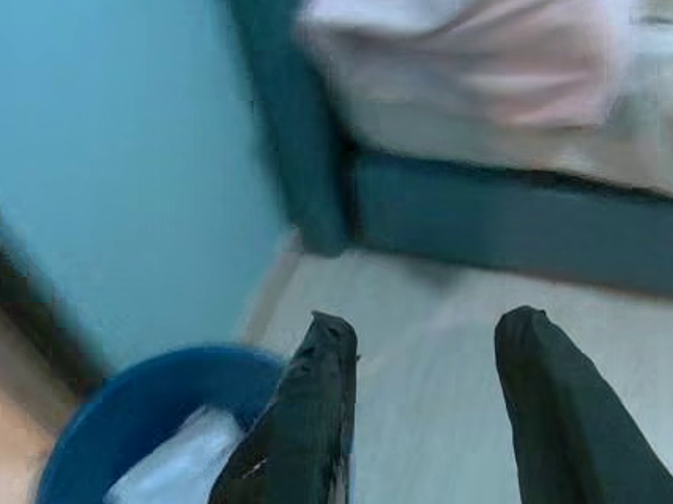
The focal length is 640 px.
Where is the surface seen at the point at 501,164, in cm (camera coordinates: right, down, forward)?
(21.1, -11.1, 81.8)

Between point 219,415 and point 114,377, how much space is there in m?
0.128

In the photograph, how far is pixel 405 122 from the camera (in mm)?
813

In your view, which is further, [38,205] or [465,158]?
[465,158]

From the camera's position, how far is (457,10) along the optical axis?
66.3 cm

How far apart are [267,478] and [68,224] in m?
0.575

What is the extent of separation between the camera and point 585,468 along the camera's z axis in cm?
6.7

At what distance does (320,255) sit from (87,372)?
18.69 inches

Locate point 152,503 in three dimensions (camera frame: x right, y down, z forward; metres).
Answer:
(-0.193, 0.264, 0.673)

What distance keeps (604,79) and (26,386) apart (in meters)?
0.689

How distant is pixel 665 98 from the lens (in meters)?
0.676

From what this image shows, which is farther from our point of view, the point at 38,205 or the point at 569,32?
the point at 569,32

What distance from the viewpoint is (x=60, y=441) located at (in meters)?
0.626

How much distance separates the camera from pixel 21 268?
56.3cm

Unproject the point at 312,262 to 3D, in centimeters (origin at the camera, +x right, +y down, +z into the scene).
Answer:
(-3.8, 1.8, 106.5)

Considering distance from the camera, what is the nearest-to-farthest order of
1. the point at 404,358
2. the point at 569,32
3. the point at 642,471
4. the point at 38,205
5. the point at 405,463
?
1. the point at 642,471
2. the point at 38,205
3. the point at 569,32
4. the point at 405,463
5. the point at 404,358

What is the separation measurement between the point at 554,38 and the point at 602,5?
0.052 m

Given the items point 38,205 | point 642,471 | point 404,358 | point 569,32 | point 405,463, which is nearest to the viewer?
point 642,471

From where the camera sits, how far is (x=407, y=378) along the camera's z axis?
89.5 cm

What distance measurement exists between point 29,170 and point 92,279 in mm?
134

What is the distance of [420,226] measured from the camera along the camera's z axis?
37.71 inches

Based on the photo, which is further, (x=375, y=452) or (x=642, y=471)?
(x=375, y=452)

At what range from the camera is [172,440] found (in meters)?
0.718
